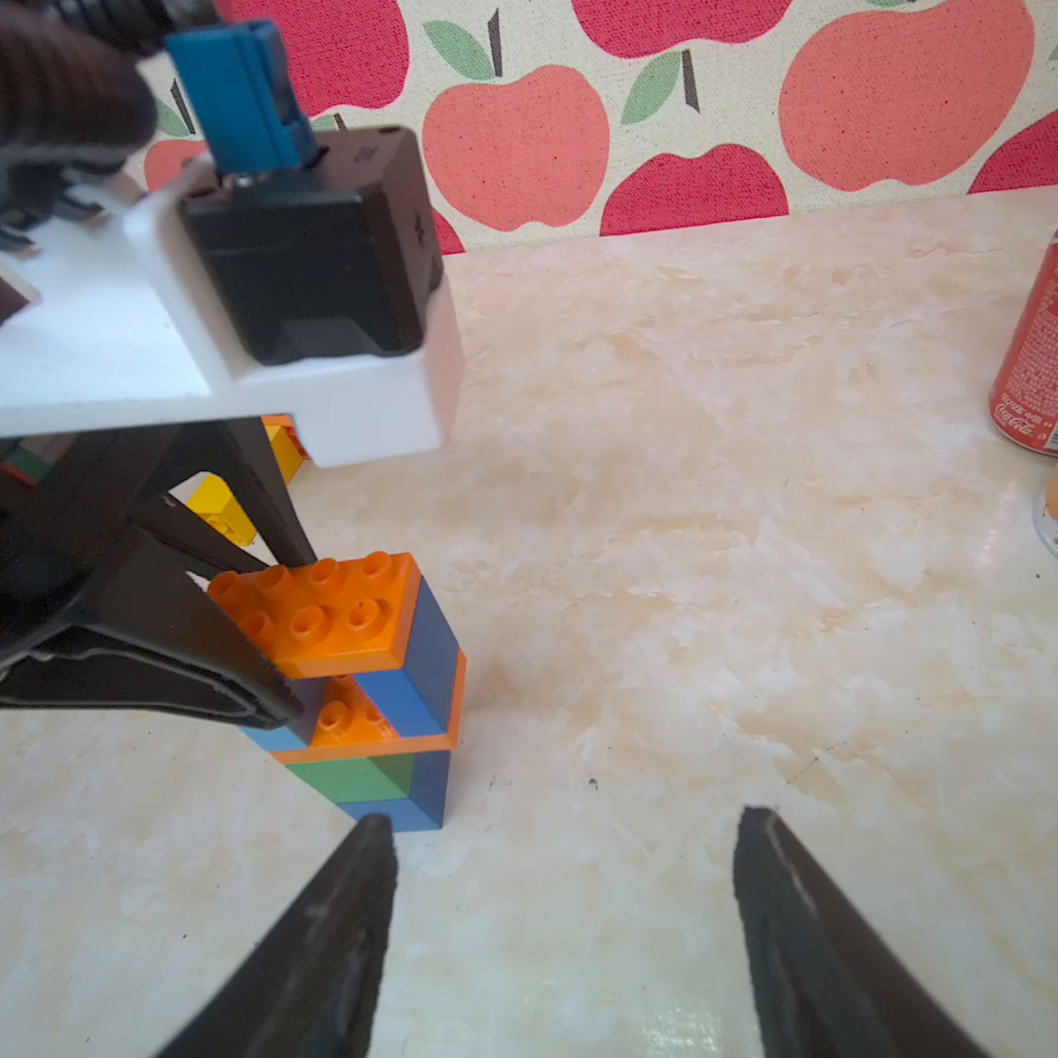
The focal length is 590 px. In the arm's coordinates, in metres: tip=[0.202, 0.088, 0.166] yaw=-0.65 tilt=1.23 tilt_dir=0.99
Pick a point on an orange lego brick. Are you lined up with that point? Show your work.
Orange lego brick: pixel (329, 614)
Spot straight below the gripper: (647, 994)
Gap right in the picture: about -0.072 m
Gap up in the picture: about 0.065 m
Picture right, in the arm's axes = (cos(yaw), sin(yaw)) = (cos(-0.65), sin(-0.65)) = (0.796, -0.605)
Picture up, in the arm's axes = (-sin(yaw), cos(yaw)) = (0.605, 0.796)
Move = gap right * picture right + gap up * picture up = -0.072 * (0.796, -0.605) + 0.065 * (0.605, 0.796) = (-0.018, 0.095) m
Target = tip + move = (0.202, 0.088) + (-0.018, 0.095) = (0.184, 0.183) m
Length of the move = sqrt((-0.018)^2 + 0.095^2) = 0.097 m
Lined up (within 0.02 m)? 0.097 >= 0.02, so no
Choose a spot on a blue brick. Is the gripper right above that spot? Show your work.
Blue brick: pixel (411, 692)
Spot straight below the gripper: (647, 994)
Gap right in the picture: about -0.054 m
Gap up in the picture: about 0.053 m
Picture right, in the arm's axes = (cos(yaw), sin(yaw)) = (cos(-0.65), sin(-0.65)) = (0.796, -0.605)
Picture up, in the arm's axes = (-sin(yaw), cos(yaw)) = (0.605, 0.796)
Move = gap right * picture right + gap up * picture up = -0.054 * (0.796, -0.605) + 0.053 * (0.605, 0.796) = (-0.011, 0.075) m
Target = tip + move = (0.202, 0.088) + (-0.011, 0.075) = (0.191, 0.163) m
Length of the move = sqrt((-0.011)^2 + 0.075^2) = 0.076 m
Lined up (within 0.02 m)? 0.076 >= 0.02, so no
